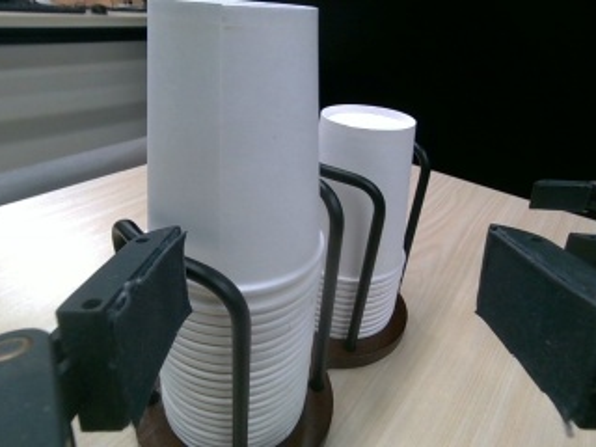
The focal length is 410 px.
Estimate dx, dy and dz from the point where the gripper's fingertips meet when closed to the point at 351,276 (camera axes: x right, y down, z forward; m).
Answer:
(0.023, 0.024, 0.127)

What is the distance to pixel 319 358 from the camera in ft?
0.717

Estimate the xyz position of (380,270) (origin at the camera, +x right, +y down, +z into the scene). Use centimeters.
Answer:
(5.0, 2.9, 24.4)

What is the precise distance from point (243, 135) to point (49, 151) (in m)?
1.643

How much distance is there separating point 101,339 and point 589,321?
7.8cm

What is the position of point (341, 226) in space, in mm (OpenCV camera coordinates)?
(19, 1, 181)

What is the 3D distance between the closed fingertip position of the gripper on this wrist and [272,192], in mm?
32

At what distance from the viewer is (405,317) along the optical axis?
0.289 metres

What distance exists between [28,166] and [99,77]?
0.458 meters

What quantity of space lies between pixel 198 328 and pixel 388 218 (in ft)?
0.417

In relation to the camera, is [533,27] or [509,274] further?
[533,27]

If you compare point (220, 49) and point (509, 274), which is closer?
point (509, 274)

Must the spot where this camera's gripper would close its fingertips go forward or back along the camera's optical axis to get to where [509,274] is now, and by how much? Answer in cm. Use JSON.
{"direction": "back", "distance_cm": 2.7}

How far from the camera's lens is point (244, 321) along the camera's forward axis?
13.2cm

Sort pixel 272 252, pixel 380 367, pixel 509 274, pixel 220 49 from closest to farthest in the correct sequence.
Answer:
pixel 509 274 → pixel 220 49 → pixel 272 252 → pixel 380 367

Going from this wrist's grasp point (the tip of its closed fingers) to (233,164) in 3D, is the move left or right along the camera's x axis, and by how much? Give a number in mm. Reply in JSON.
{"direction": "left", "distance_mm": 29}

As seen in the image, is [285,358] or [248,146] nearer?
[248,146]

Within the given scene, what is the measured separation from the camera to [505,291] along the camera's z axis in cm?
8.8

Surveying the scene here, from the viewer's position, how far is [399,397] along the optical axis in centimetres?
24.3

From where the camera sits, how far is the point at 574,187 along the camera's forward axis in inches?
12.03

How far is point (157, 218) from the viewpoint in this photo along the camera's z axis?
0.137m

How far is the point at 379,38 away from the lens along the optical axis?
2.724ft

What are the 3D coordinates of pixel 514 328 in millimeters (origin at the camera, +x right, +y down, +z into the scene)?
(46, 22, 85)

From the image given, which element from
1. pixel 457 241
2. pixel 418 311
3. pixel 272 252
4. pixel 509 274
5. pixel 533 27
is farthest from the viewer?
pixel 533 27

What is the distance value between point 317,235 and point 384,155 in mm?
74

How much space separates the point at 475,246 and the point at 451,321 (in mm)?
125

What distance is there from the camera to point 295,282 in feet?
0.503
